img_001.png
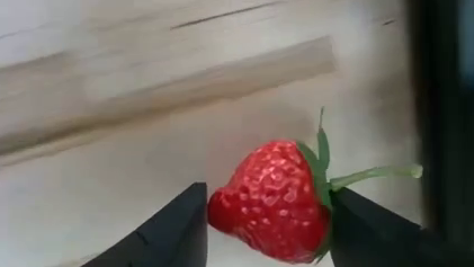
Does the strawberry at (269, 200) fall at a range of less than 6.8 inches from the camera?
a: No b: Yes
b
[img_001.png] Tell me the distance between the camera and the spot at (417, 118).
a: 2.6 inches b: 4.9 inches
b
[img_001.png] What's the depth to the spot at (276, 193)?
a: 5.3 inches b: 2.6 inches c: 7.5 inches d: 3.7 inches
d
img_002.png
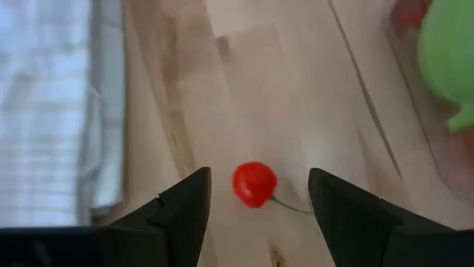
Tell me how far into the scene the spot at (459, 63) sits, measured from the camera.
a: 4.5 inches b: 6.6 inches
a
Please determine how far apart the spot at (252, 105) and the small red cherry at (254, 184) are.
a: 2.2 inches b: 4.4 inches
a
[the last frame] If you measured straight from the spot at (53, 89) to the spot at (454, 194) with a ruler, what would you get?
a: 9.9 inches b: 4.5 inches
a
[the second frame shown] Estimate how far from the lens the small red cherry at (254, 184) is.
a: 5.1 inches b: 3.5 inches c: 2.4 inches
a
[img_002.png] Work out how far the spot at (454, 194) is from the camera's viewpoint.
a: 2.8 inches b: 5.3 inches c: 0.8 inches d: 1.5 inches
b
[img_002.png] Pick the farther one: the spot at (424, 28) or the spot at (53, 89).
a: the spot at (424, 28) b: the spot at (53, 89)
b
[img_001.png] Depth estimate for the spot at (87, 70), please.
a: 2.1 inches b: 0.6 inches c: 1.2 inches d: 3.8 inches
d
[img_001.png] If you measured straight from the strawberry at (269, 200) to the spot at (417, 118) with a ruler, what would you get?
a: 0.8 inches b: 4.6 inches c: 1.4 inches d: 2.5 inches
d
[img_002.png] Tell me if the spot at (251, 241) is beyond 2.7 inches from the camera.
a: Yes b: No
a
